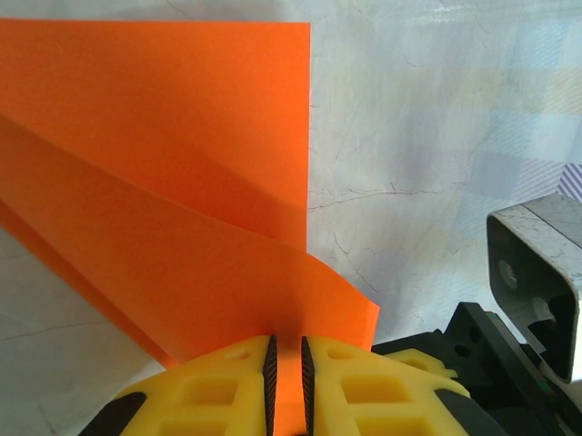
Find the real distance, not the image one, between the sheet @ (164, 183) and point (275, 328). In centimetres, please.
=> About 5.0 cm
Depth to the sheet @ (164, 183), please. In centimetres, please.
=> About 7.8 cm
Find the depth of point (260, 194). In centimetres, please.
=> About 9.8 cm
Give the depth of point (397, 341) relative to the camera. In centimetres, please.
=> About 14.7 cm
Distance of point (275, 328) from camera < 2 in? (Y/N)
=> N
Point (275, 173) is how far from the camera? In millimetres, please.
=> About 99 mm
